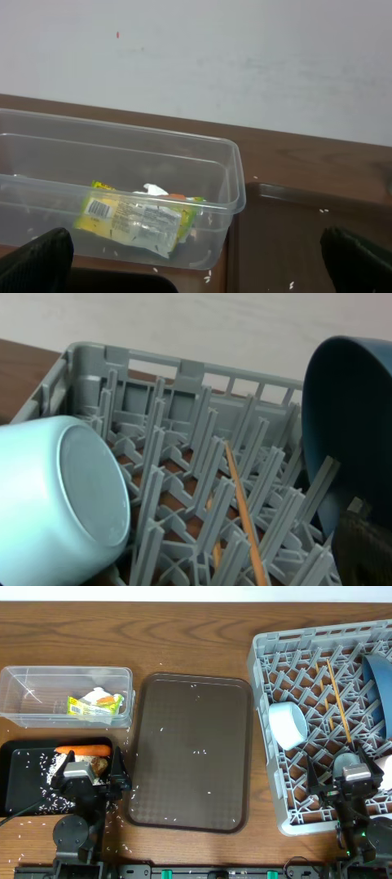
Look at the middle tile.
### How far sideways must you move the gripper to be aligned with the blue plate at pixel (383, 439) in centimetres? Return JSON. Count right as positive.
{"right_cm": 18}

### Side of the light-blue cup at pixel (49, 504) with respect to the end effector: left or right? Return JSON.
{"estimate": "left"}

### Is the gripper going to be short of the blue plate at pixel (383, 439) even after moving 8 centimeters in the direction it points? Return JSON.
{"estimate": true}

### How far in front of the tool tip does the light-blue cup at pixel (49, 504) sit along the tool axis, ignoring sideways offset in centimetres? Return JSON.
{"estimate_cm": 7}

